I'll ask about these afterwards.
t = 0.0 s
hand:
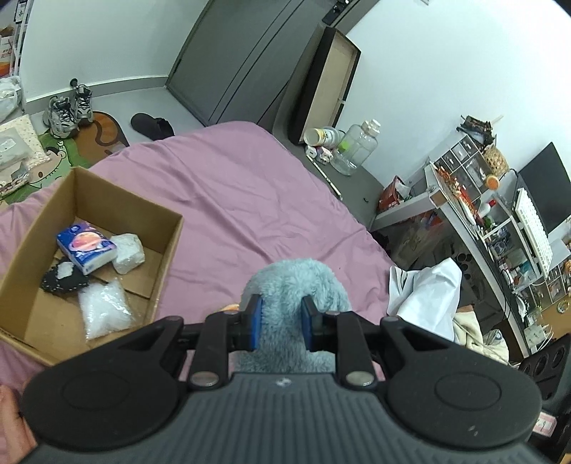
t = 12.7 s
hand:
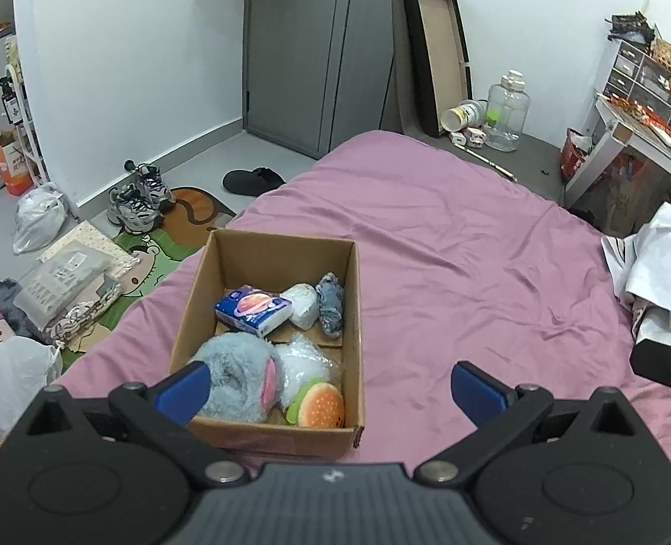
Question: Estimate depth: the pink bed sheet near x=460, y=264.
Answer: 485 millimeters

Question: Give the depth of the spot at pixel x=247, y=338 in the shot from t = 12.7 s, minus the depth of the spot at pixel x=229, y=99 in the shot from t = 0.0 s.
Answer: -909 millimeters

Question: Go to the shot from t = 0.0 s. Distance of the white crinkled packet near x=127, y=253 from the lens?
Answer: 271 millimeters

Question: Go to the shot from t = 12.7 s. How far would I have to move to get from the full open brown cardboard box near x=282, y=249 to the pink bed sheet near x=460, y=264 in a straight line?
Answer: 252 millimeters

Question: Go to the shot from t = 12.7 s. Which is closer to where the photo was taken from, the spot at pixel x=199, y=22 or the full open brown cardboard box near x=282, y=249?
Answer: the full open brown cardboard box near x=282, y=249

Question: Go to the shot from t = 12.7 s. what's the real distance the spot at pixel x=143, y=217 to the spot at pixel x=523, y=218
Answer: 1051 millimeters

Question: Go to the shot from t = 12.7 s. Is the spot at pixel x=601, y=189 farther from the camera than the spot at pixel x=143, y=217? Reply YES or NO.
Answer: NO

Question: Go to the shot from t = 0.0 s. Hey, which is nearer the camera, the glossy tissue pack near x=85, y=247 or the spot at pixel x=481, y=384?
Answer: the spot at pixel x=481, y=384

